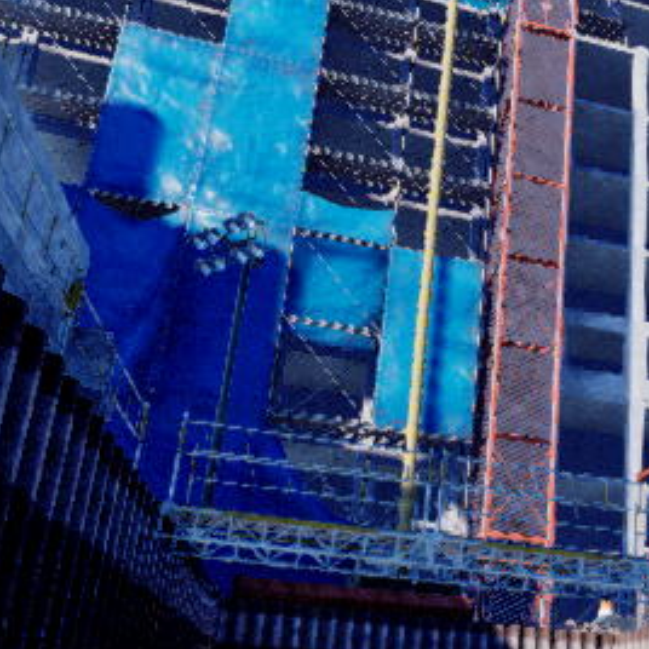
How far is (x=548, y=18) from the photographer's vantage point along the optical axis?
42.7 meters

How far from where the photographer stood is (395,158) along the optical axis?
126 feet

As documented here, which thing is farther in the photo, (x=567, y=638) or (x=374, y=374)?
(x=374, y=374)

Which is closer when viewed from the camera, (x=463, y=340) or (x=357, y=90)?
(x=463, y=340)

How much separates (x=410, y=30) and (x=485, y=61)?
3.88 metres

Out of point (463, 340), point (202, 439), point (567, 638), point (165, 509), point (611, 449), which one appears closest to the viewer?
point (165, 509)

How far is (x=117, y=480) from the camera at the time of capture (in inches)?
370

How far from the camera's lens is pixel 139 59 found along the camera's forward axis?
123ft

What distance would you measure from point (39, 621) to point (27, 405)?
83.3 inches

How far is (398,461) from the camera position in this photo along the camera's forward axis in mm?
31985

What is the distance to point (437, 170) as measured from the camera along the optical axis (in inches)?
1396

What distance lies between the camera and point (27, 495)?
676 cm

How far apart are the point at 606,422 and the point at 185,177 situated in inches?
841

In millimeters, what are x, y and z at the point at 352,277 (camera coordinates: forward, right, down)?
(34026, 1355, -1776)

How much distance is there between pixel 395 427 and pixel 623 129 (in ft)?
73.4

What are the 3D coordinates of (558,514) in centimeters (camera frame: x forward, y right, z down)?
(3518, 1114, 897)

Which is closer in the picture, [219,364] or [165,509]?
[165,509]

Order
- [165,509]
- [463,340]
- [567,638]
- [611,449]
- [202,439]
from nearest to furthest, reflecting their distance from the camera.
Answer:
[165,509], [567,638], [202,439], [463,340], [611,449]

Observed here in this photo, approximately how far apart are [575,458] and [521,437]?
871cm

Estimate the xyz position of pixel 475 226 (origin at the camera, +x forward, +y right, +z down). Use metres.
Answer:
(37.13, 7.15, -4.40)

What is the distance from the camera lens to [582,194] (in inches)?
1605

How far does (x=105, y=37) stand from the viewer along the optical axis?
129ft

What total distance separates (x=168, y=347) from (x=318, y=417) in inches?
242
